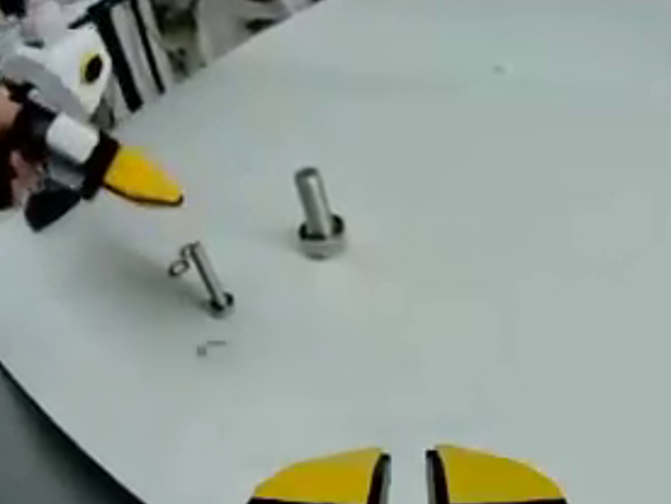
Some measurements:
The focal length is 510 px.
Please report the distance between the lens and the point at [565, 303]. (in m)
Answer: 0.308 m
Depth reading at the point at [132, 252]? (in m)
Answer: 0.453 m
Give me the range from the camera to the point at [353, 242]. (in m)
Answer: 0.400 m
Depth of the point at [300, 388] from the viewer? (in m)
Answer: 0.306 m
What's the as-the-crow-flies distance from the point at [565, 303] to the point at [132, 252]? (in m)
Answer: 0.369 m
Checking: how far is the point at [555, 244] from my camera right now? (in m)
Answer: 0.349 m
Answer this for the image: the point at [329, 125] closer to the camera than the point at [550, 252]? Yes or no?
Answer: no
